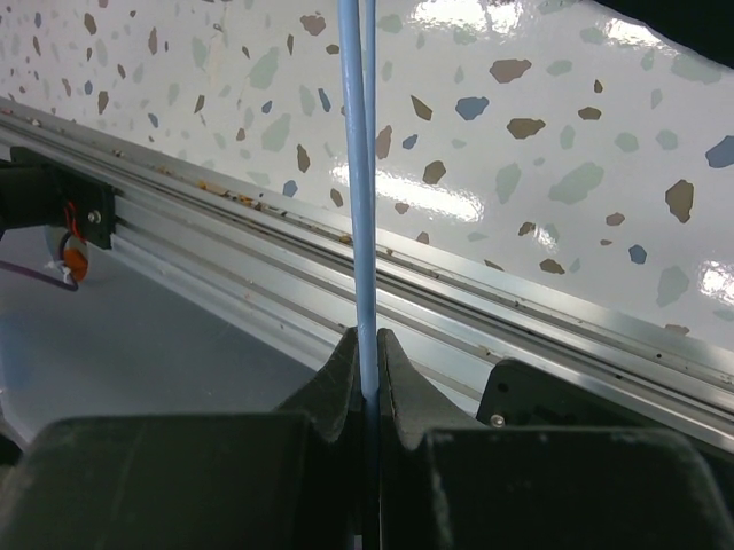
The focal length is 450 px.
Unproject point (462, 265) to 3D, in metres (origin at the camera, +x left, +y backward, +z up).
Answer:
(-0.053, -0.276, 0.010)

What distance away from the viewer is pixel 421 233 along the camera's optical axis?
11.23 inches

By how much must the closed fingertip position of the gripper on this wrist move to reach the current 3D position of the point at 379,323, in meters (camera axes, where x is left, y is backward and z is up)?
(-0.003, -0.168, -0.011)

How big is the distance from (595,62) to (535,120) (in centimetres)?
3.7

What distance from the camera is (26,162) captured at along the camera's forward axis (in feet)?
1.722

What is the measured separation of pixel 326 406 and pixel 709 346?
219 millimetres

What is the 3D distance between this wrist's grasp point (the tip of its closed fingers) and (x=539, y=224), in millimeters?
141

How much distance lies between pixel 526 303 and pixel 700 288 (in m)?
0.084

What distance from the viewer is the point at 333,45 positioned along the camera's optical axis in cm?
28.4

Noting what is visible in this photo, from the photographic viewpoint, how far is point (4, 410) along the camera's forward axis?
2.715 ft

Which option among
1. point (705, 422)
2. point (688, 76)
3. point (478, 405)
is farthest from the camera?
point (478, 405)

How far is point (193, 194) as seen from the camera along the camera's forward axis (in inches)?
15.66

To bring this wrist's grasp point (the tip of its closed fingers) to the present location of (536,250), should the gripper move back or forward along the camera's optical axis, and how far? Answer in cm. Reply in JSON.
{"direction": "forward", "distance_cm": 10.1}

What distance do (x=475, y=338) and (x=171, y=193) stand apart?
1.004ft

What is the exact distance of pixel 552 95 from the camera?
0.227m

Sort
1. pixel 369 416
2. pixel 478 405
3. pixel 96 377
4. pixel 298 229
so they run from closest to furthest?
pixel 369 416
pixel 478 405
pixel 298 229
pixel 96 377

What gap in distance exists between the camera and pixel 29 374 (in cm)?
71.0

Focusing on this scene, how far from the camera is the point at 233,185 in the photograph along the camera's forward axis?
1.198 ft

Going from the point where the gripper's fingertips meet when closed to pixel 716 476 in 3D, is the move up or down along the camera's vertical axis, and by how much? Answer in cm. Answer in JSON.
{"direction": "down", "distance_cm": 7.9}

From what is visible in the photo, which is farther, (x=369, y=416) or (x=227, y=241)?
(x=227, y=241)

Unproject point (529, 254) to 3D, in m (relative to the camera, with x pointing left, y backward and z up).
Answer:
(-0.086, -0.253, 0.015)

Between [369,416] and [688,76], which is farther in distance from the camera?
[688,76]

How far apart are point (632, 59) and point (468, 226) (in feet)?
0.371

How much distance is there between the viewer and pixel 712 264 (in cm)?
20.9

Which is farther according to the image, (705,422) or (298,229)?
(298,229)

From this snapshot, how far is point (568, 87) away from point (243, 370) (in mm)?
338

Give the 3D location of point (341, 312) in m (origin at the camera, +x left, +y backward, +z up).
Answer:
(0.026, -0.335, -0.022)
